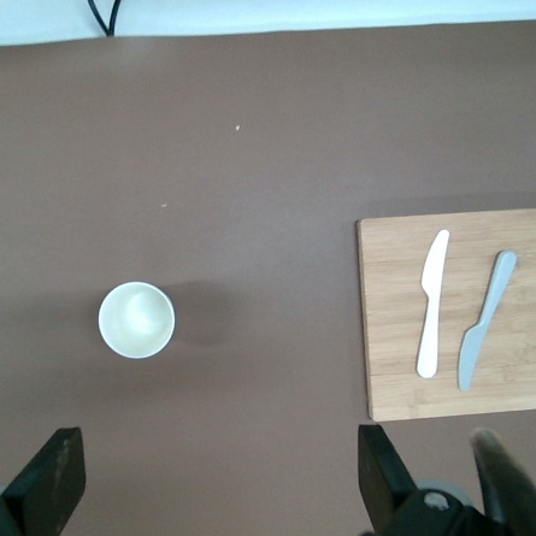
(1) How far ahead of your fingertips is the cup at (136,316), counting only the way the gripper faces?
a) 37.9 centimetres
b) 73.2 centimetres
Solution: a)
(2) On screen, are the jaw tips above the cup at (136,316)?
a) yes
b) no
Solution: b)
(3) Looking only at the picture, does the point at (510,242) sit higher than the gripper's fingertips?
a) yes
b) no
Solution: a)
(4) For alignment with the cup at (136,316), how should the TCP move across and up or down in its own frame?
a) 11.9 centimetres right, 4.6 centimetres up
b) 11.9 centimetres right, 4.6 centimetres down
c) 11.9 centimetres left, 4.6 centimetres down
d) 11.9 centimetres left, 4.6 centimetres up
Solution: c)
